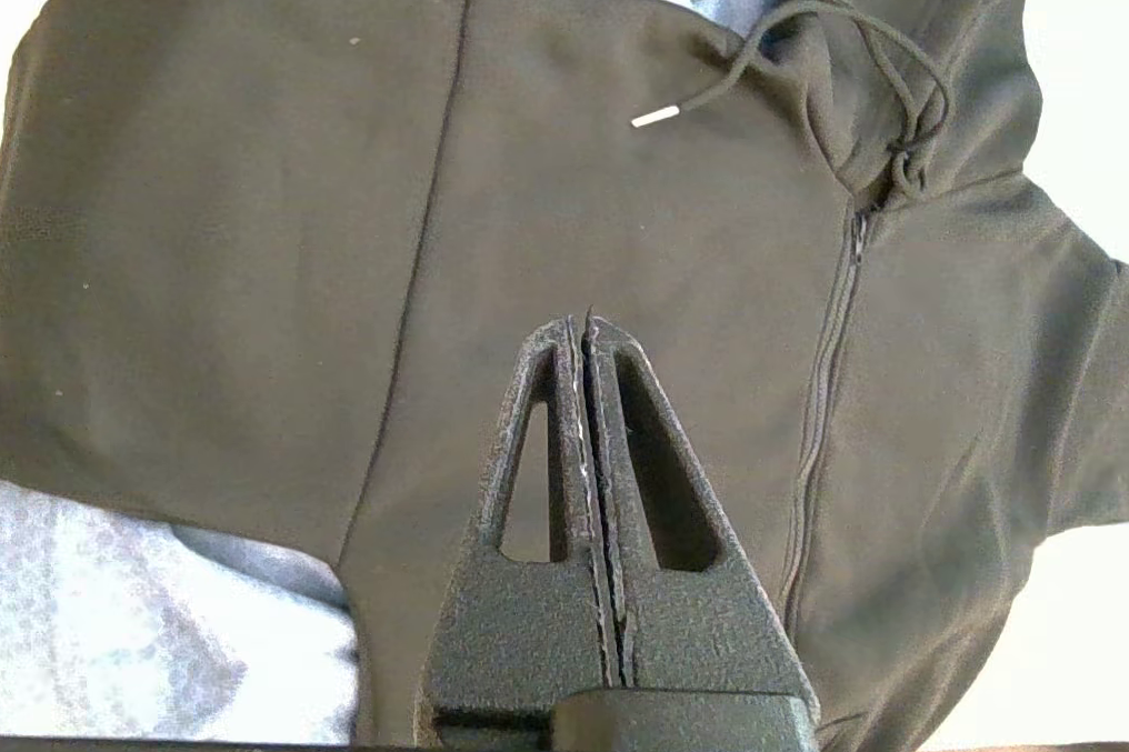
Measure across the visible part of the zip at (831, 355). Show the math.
Real size ≈ 23.1 cm
Edge pixels: (784, 609), (858, 211)
Size in the image = √((858 - 784)² + (609 - 211)²) = 405 px
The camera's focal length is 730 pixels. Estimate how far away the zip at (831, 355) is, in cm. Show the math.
Depth = focal length · real size / size in the image = 730 · 23.1 / 405 = 41.6 cm
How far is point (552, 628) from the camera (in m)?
0.075
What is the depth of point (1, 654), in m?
0.260
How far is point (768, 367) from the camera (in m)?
0.376
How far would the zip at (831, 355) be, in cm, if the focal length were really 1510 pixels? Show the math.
Depth = focal length · real size / size in the image = 1510 · 23.1 / 405 = 86.1 cm
